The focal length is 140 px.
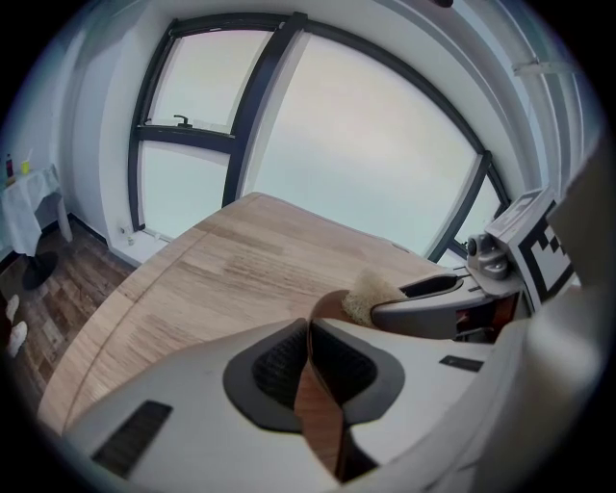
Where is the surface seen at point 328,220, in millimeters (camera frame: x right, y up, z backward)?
(81, 90, -537)

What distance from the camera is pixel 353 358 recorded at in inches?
2.29

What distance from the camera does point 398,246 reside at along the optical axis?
0.65 meters

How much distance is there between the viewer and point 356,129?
0.66 meters

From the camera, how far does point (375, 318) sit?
11.9 centimetres

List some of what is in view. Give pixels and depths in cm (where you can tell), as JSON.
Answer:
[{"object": "thin brown wall", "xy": [317, 409]}, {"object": "loofah", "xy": [371, 290], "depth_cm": 13.4}]

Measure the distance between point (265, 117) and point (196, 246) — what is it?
826mm

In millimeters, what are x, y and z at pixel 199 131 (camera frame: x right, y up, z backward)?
(-604, 634, -581)

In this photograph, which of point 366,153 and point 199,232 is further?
point 366,153

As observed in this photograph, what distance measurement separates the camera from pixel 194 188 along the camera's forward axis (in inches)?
29.49

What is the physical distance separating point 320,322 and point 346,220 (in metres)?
0.89

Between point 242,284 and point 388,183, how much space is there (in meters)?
0.97

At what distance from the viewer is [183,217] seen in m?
0.84

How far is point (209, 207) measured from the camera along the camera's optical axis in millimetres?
814

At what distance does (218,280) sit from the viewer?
150 mm

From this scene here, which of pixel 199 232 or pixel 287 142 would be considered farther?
pixel 287 142

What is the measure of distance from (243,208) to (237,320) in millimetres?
292

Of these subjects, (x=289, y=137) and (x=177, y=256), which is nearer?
(x=177, y=256)
